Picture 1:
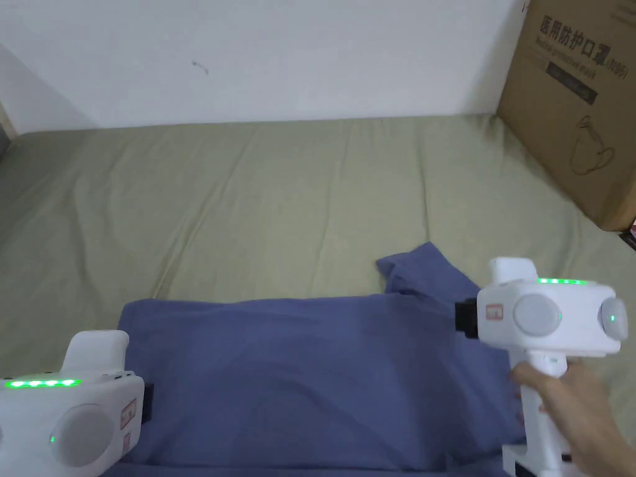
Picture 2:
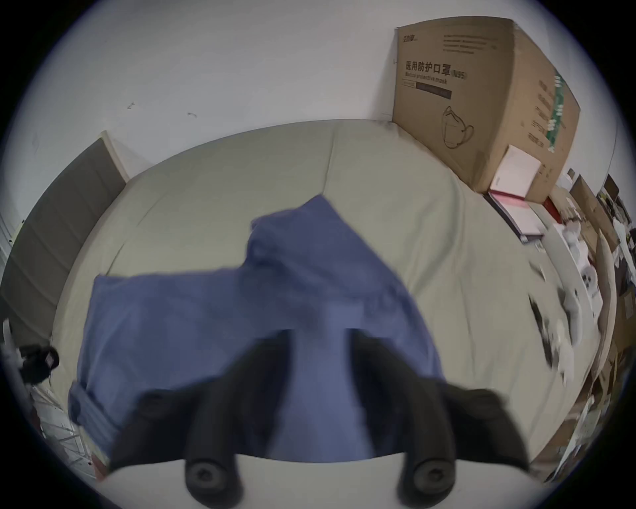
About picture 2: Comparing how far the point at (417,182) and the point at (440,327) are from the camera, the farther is the point at (417,182).
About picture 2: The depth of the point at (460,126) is 33.5 cm.
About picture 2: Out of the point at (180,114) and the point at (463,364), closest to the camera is the point at (463,364).
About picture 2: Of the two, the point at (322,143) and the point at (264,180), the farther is the point at (322,143).
